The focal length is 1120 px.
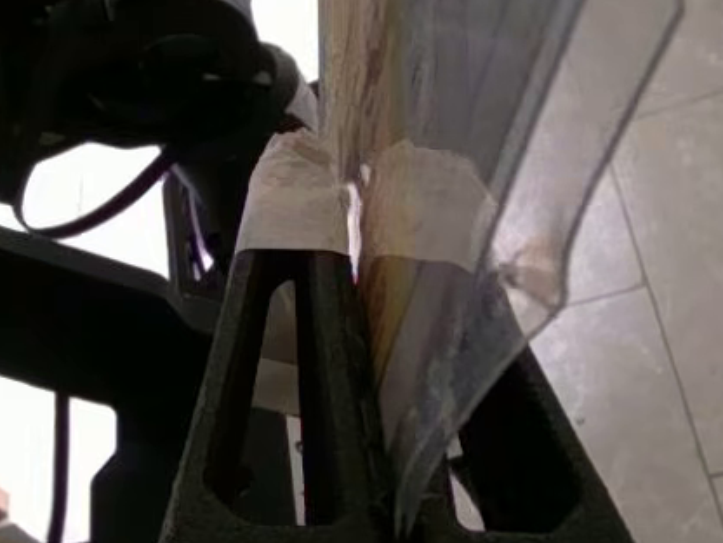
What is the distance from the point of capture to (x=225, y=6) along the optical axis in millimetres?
461

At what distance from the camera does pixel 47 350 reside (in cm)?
24.3

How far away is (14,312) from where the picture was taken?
23.3 cm

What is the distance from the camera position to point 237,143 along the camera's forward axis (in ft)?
1.676
